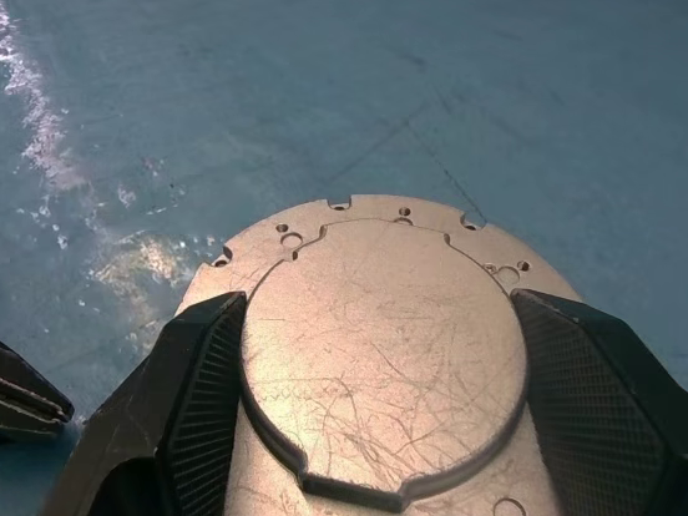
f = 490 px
Question: Depth reading at point <301, 23>? Answer in inches. Number only.
Answer: 10.8

Question: Of point <318, 509> and point <406, 251>, which sits deeper in the scene?
Answer: point <406, 251>

Question: What distance is there between the plain grey lid at <379, 353> and point <406, 251>? Answer in inches. Number only.
Answer: 1.1

Question: How far into the scene is point <18, 46>, counting from the camera? Answer in inches. Number only.
Answer: 9.6

Question: Distance, point <301, 23> to point <18, 46>? Answer in inches. Number only.
Answer: 5.8

Question: how far is point <318, 509> from point <267, 0> in real life
Answer in inches. Number only.
Answer: 11.4

Question: Does the gap between the lens and the plain grey lid at <379, 353> exceed 2.1 inches?
Answer: yep

Question: Estimate, in the real 3D scene, the distance from point <360, 269> to point <608, 102>. Answer in inches. Number only.
Answer: 7.7

